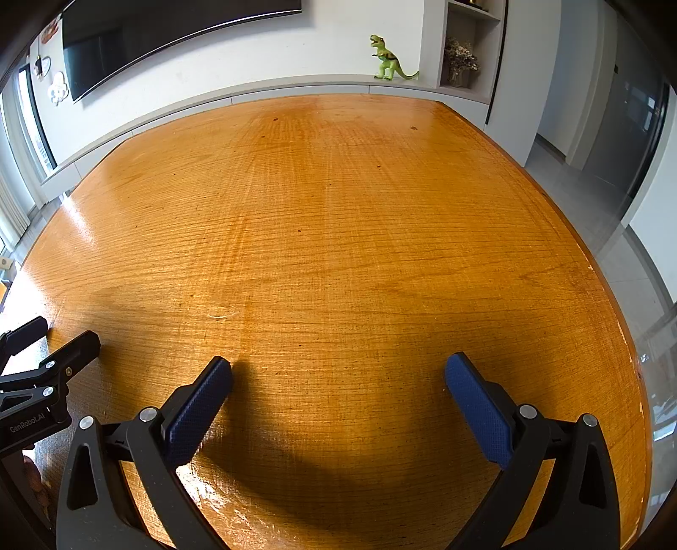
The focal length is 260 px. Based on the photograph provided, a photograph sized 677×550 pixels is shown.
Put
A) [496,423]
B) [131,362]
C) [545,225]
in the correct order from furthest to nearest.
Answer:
[545,225] → [131,362] → [496,423]

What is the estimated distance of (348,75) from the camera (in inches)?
36.95

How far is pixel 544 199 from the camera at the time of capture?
7.66 inches

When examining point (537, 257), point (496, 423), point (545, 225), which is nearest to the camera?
point (496, 423)

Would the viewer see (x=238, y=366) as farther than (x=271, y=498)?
Yes

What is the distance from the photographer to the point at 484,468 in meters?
0.08

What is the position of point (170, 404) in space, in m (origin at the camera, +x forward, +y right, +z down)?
(0.067, -0.057, 0.041)

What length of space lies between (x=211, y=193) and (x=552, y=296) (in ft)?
0.86

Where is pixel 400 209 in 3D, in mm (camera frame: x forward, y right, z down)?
(169, 42, -51)

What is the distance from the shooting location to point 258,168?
8.09 inches

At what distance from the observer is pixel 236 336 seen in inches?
4.50

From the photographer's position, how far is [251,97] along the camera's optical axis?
850mm

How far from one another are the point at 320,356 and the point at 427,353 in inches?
1.89

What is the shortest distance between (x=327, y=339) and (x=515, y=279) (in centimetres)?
11.8

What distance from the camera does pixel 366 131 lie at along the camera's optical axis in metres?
0.26

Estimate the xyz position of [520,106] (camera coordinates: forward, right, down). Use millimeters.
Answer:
(857, 943, -922)

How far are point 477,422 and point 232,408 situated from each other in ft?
0.32

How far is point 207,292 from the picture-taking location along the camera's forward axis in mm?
129

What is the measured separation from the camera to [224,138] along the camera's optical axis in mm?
263

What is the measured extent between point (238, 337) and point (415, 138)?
267 mm

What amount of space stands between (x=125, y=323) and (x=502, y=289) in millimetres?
224

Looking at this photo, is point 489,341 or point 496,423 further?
point 489,341
